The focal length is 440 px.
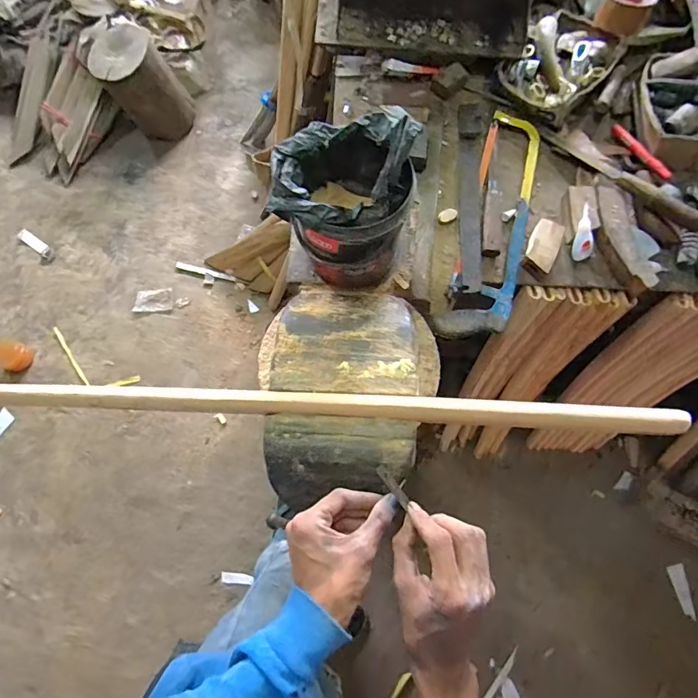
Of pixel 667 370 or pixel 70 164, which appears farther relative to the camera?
pixel 70 164

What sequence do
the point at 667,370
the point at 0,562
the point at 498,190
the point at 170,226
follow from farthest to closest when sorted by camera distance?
the point at 170,226 → the point at 0,562 → the point at 667,370 → the point at 498,190

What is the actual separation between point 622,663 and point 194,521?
131.0cm

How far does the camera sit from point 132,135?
169.7 cm

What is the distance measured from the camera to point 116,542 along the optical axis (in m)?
1.271

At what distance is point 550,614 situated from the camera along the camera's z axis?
1.280 meters

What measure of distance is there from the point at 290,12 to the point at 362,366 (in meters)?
0.944

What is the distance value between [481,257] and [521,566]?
101.2 cm

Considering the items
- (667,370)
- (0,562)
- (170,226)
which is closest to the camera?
(667,370)

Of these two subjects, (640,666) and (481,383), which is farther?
(640,666)

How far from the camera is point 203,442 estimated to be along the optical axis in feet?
4.426

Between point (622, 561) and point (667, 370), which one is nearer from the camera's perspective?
point (667, 370)

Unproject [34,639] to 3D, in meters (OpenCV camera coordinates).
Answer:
(-0.866, 0.801, 1.212)

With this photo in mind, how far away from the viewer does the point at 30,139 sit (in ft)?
5.500

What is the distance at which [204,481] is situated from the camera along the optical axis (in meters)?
1.309

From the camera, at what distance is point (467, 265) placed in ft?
2.328

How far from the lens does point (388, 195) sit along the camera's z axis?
0.426m

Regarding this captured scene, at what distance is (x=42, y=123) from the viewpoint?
1.659 metres

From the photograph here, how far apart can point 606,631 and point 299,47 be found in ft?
5.824

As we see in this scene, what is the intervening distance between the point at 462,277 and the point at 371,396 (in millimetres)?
363

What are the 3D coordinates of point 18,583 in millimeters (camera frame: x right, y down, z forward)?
(-919, 652, 1224)

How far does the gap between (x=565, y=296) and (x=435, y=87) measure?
45.1 centimetres

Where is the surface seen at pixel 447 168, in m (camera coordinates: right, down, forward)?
(0.173, -0.316, 0.772)
